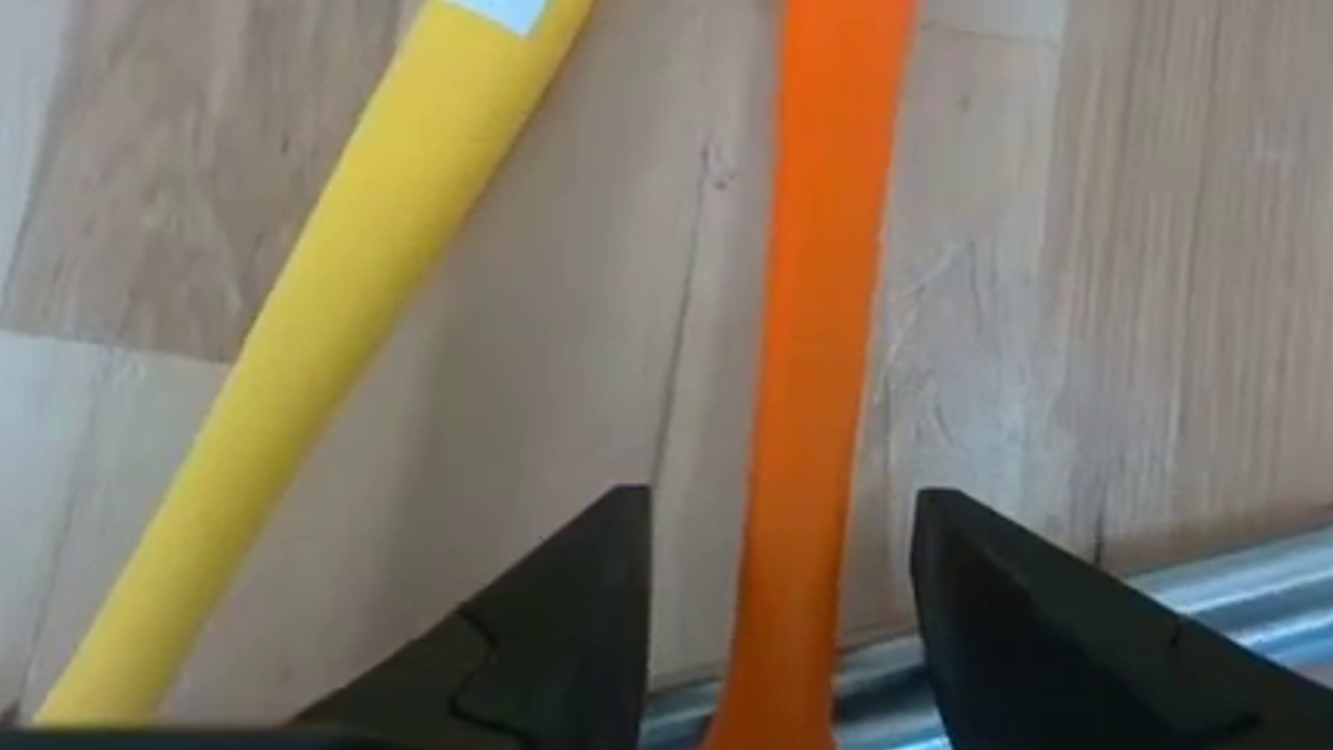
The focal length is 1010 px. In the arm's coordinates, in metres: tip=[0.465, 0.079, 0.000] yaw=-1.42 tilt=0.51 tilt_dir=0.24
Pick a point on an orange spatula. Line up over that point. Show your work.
Orange spatula: pixel (823, 264)
Spot straight below the gripper: (791, 526)
Gap right in the picture ≈ 0.004 m
Gap up in the picture ≈ 0.029 m
Picture right, in the arm's axes = (cos(yaw), sin(yaw)) = (cos(-1.42), sin(-1.42)) = (0.150, -0.989)
Picture up, in the arm's axes = (-sin(yaw), cos(yaw)) = (0.989, 0.150)
Move = gap right × picture right + gap up × picture up = 0.004 × (0.150, -0.989) + 0.029 × (0.989, 0.150) = (0.029, 0.000) m
New position = tip + move = (0.465, 0.079) + (0.029, 0.000) = (0.494, 0.079) m
Distance to move = √(0.029² + 0.000²) = 0.029 m
Lined up before moving (within 0.02 m)? 0.029 ≥ 0.02, so no
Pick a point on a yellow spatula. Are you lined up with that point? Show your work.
Yellow spatula: pixel (336, 320)
Spot straight below the gripper: (791, 526)
Gap right in the picture ≈ -0.049 m
Gap up in the picture ≈ 0.022 m
Picture right, in the arm's axes = (cos(yaw), sin(yaw)) = (cos(-1.42), sin(-1.42)) = (0.150, -0.989)
Picture up, in the arm's axes = (-sin(yaw), cos(yaw)) = (0.989, 0.150)
Move = gap right × picture right + gap up × picture up = -0.049 × (0.150, -0.989) + 0.022 × (0.989, 0.150) = (0.014, 0.052) m
New position = tip + move = (0.465, 0.079) + (0.014, 0.052) = (0.479, 0.131) m
Distance to move = √(0.014² + 0.052²) = 0.054 m
Lined up (within 0.02 m)? 0.054 ≥ 0.02, so no
